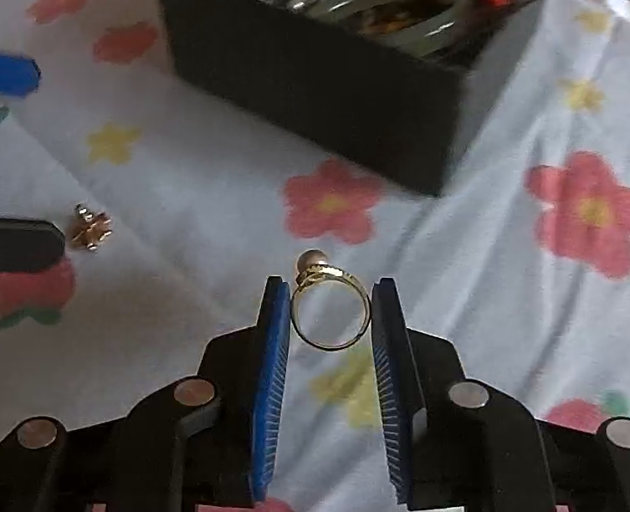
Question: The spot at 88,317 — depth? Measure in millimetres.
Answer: approx. 154 mm

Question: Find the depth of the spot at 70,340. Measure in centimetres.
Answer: approx. 15.0 cm

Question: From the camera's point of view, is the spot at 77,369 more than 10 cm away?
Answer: yes

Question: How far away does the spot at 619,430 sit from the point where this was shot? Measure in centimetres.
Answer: approx. 6.9 cm

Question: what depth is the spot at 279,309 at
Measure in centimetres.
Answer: approx. 10.9 cm

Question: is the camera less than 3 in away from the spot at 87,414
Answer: no

